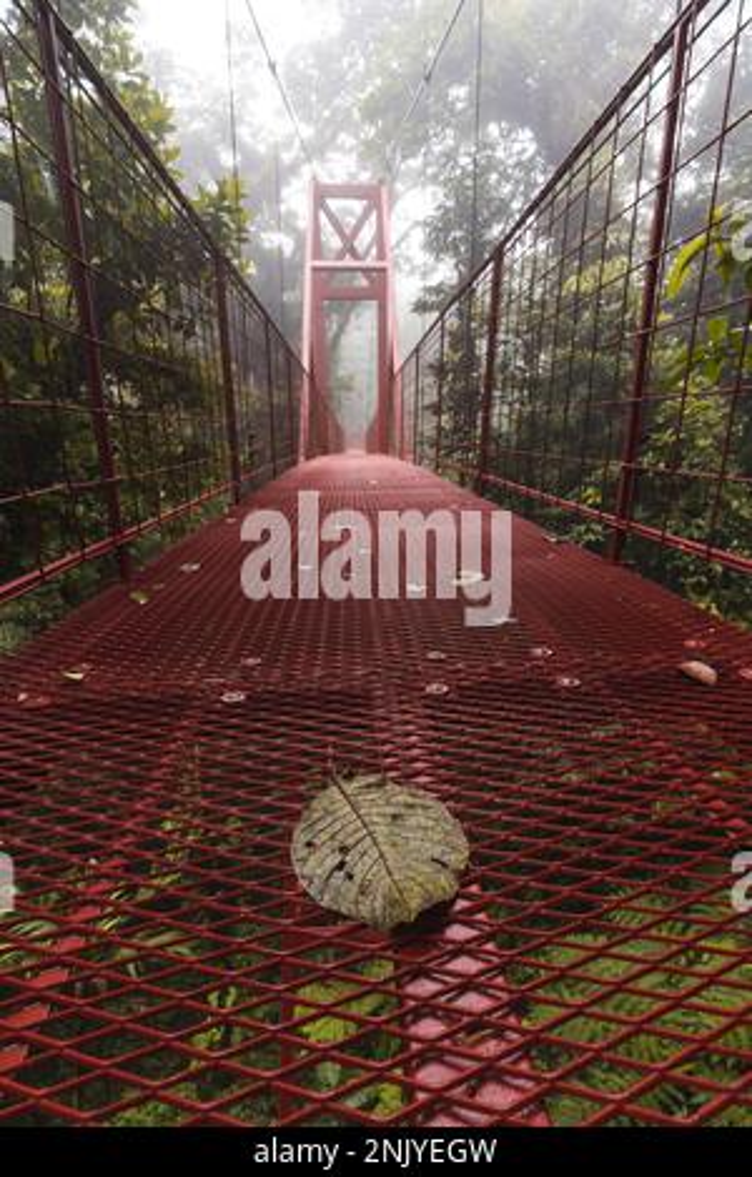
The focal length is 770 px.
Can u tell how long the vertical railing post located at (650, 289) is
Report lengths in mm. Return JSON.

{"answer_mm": 1175}

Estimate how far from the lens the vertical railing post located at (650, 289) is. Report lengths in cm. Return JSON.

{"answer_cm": 156.6}

